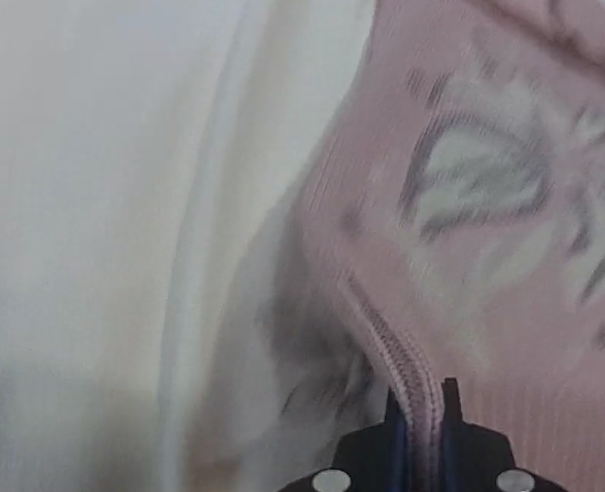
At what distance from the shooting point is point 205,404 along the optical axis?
15.0 centimetres

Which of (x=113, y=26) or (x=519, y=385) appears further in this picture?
(x=113, y=26)

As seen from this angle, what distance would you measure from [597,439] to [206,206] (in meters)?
0.20

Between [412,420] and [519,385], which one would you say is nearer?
[412,420]

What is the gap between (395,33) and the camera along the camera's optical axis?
249 millimetres

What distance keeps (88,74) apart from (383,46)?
15.6 centimetres

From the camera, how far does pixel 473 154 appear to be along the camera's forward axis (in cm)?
22.2

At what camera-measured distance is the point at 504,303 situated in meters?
0.19

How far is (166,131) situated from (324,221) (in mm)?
77

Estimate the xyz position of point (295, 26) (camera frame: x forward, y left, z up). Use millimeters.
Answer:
(230, 9, 116)

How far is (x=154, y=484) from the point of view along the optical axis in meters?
0.14

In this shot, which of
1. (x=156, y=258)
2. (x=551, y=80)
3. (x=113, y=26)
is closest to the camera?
(x=156, y=258)

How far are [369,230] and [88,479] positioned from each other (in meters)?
0.14

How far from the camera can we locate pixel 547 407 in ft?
0.56

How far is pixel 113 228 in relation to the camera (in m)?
0.17

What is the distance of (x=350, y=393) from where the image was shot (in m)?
0.16

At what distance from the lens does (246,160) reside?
0.19m

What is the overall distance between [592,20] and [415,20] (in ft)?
0.71

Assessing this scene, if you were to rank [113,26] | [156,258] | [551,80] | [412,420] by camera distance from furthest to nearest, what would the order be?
1. [551,80]
2. [113,26]
3. [156,258]
4. [412,420]

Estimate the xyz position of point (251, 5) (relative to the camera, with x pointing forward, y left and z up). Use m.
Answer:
(0.226, 0.034, 0.127)

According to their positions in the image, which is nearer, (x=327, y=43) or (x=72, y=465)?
(x=72, y=465)

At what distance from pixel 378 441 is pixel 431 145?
16.1 centimetres

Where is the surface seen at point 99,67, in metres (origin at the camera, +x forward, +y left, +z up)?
(0.191, 0.098, 0.081)
